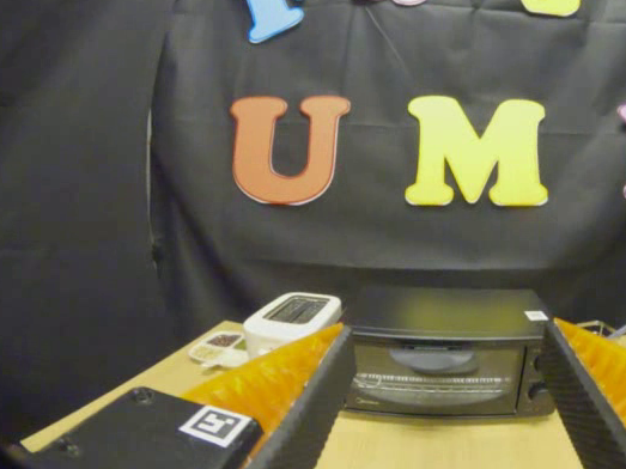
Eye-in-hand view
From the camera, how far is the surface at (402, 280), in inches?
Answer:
Roughly 35.0 in from the viewpoint.
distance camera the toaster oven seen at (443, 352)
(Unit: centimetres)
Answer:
Around 45.5 cm.
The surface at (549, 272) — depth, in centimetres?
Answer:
79.1 cm, roughly.
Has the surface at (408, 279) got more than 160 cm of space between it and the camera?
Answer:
Nope
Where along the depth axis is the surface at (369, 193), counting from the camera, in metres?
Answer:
It's about 0.921 m away.
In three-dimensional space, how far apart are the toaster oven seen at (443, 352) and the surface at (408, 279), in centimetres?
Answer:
roughly 43.8 cm
